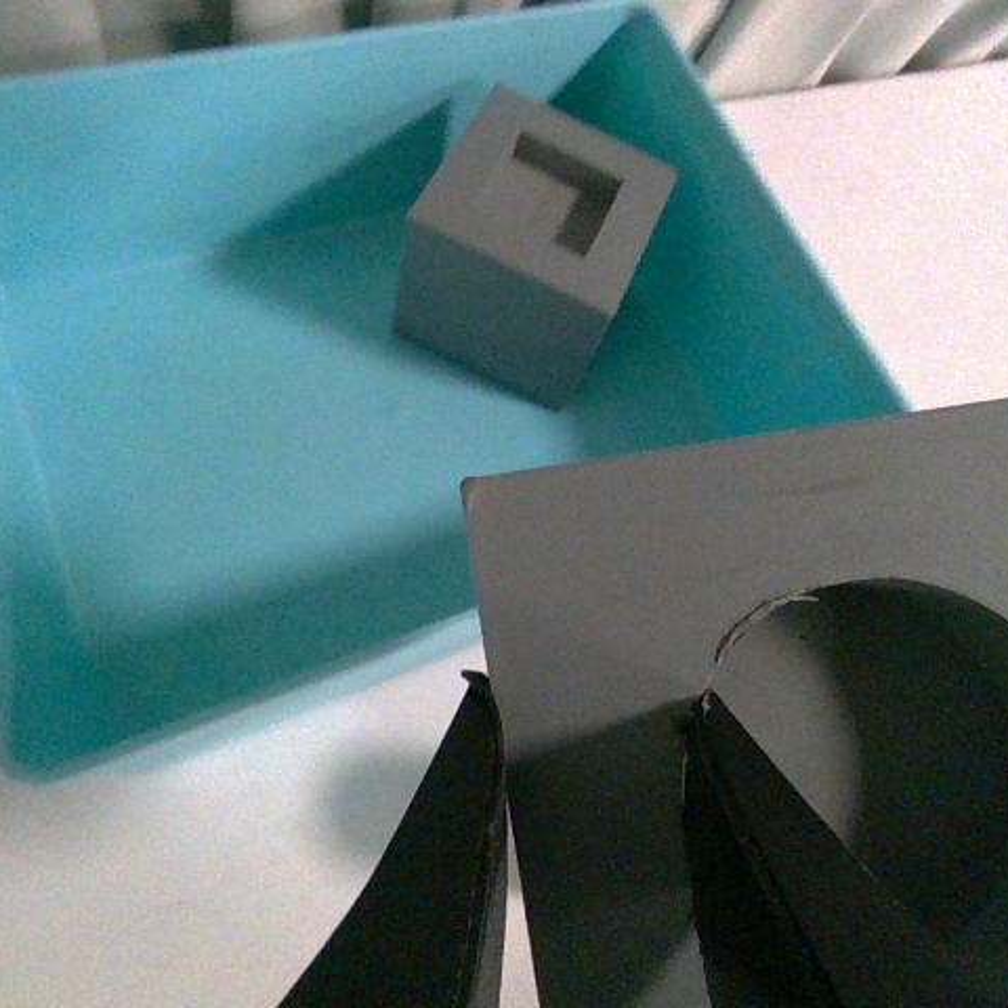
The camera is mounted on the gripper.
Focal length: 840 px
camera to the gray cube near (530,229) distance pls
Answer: 33.2 cm
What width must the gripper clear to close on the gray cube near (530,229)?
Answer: 8.7 cm
